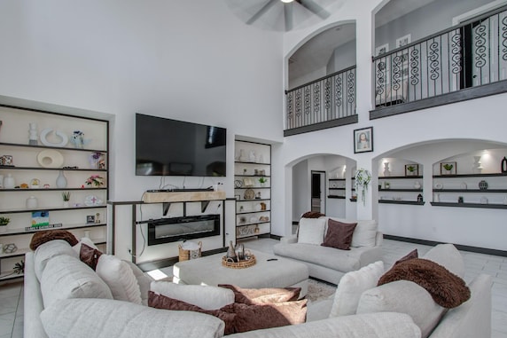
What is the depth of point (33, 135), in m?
3.72
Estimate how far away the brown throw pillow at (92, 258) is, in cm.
193.6
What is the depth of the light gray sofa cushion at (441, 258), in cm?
189.9
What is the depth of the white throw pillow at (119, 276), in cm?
164.4
